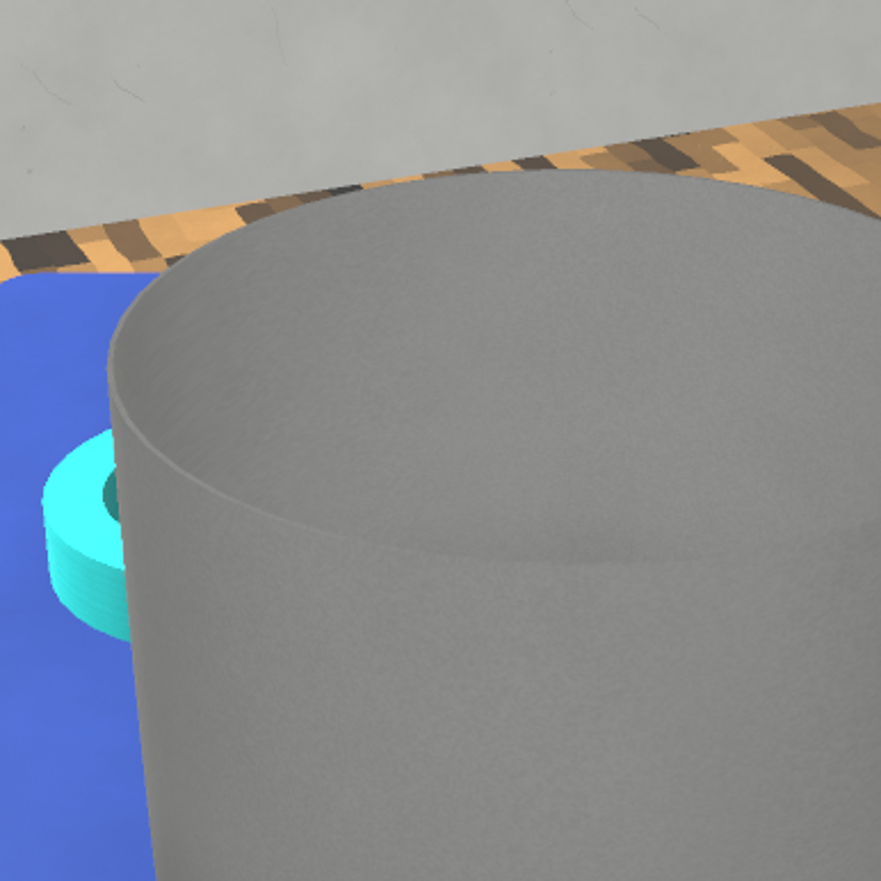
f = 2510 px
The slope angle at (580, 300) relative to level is 90°.
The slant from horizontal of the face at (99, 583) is 90°.
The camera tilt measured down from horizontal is 27°.
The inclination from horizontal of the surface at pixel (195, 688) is 90°.
